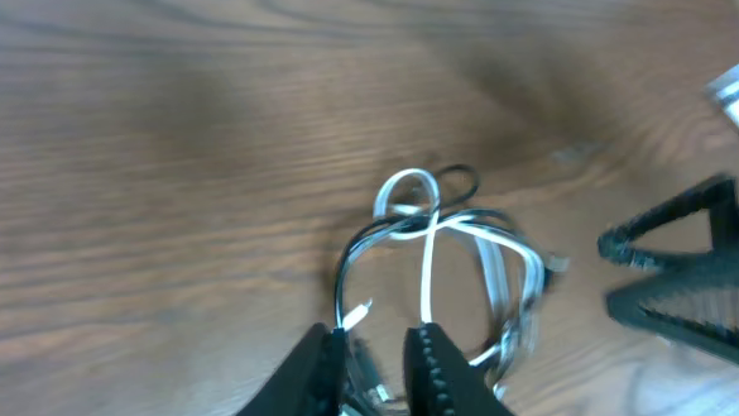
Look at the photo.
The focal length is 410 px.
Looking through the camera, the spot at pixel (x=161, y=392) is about 260 mm away.
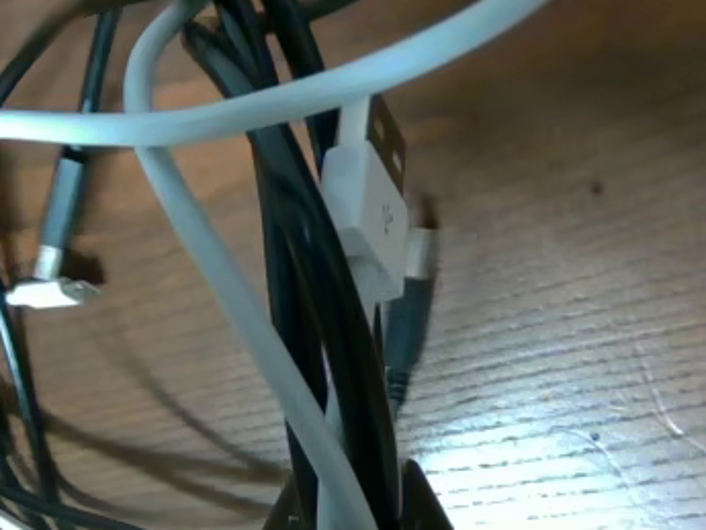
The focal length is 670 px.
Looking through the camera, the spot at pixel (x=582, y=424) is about 159 mm away.
